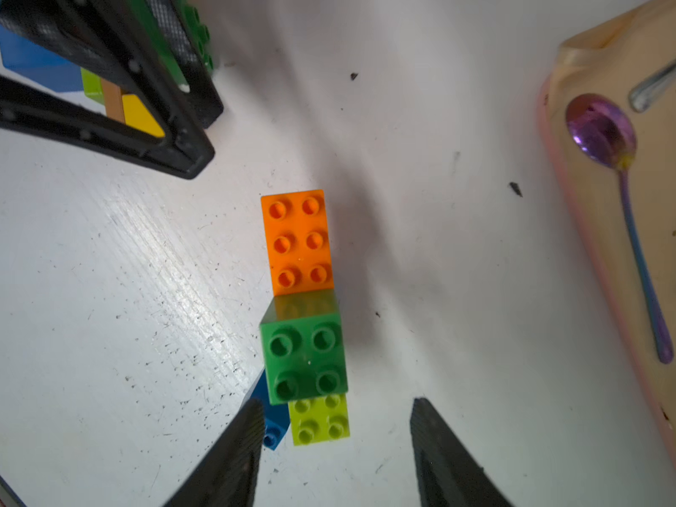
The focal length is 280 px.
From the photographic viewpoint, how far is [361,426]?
22.2 cm

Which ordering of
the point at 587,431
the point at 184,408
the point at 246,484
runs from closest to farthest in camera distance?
the point at 246,484 → the point at 184,408 → the point at 587,431

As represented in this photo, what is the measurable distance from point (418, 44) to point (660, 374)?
0.31m

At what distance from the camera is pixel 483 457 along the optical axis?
0.768 feet

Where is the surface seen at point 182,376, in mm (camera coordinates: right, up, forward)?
(-114, -84, 207)

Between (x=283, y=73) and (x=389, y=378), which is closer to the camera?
(x=283, y=73)

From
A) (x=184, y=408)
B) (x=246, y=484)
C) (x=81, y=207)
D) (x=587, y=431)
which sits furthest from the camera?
(x=587, y=431)

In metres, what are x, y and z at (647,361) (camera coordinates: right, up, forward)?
(0.252, -0.082, 0.235)

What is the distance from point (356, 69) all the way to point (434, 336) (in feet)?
0.61

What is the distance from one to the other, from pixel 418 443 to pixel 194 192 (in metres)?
0.19

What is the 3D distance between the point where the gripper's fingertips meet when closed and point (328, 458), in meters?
0.16

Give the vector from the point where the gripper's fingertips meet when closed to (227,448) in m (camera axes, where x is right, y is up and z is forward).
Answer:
(-0.028, 0.003, -0.023)

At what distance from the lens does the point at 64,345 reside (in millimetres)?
198

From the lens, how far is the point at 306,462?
8.77 inches

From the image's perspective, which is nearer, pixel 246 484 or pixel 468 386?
pixel 246 484

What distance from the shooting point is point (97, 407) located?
0.20 metres

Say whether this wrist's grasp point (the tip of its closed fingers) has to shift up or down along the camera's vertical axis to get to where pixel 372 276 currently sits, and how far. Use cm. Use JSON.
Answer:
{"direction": "up", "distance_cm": 3.4}

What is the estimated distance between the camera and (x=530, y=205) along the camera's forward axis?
0.697 feet

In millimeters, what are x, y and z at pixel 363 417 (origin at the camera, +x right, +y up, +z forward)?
(20, -118, 222)

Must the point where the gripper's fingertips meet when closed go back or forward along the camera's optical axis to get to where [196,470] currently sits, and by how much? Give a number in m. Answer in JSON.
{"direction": "back", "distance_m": 0.029}

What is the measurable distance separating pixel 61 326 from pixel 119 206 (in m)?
0.09

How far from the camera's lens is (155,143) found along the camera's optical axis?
9.2 cm

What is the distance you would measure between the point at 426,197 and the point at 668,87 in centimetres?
18.7

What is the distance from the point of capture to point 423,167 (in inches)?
8.00

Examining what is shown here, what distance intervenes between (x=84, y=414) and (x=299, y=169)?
0.743 feet

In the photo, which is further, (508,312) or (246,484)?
(508,312)

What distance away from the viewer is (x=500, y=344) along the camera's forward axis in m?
0.22
